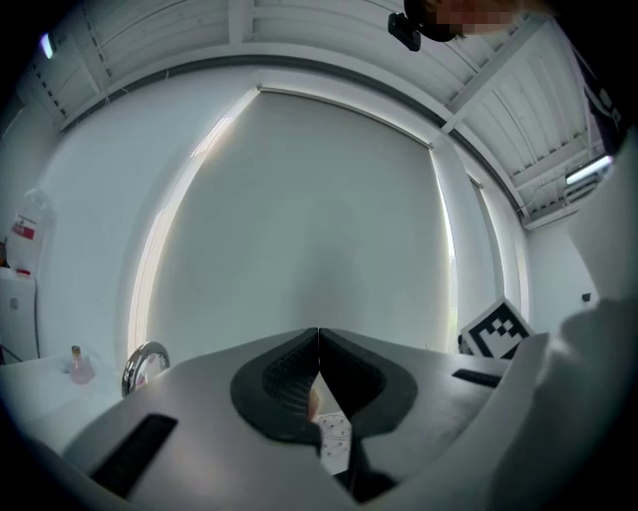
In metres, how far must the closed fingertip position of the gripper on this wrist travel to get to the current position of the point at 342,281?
0.516

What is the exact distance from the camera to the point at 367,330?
597 mm

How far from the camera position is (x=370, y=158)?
84.6 cm

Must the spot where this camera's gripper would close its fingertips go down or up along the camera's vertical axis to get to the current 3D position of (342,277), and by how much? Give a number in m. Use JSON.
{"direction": "down", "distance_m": 0.044}

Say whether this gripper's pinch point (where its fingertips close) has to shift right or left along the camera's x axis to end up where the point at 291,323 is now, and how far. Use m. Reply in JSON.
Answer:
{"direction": "left", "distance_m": 0.114}

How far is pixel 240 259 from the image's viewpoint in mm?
526

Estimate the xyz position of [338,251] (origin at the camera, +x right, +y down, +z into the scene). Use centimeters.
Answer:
(7.8, -1.6, 64.1)

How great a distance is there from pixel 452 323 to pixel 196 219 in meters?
1.558

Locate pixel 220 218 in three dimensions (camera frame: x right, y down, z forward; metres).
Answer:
(-0.403, -0.149, 0.538)

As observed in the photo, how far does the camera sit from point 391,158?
91.2 centimetres

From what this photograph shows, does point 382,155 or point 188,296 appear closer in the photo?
point 188,296

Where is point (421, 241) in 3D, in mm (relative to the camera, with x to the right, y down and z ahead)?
(606, -82, 804)

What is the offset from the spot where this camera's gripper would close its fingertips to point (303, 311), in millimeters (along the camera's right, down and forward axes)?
(-71, 163, 435)

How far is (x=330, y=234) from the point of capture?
0.649 metres

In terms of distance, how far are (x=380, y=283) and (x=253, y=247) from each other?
0.570 metres

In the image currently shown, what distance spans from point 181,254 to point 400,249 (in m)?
0.999

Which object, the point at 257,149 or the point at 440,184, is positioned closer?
the point at 257,149

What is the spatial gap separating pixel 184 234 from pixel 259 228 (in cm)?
31.5

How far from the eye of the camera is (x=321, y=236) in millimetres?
636

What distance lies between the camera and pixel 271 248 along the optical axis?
56.8cm

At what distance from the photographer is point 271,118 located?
733mm

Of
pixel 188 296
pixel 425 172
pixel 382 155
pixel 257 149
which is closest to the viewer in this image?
pixel 188 296

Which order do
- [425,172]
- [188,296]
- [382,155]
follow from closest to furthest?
1. [188,296]
2. [382,155]
3. [425,172]

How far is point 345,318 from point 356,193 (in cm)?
61.1

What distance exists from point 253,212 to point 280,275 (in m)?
0.287

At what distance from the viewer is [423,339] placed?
0.674 meters

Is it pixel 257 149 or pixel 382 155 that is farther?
pixel 382 155
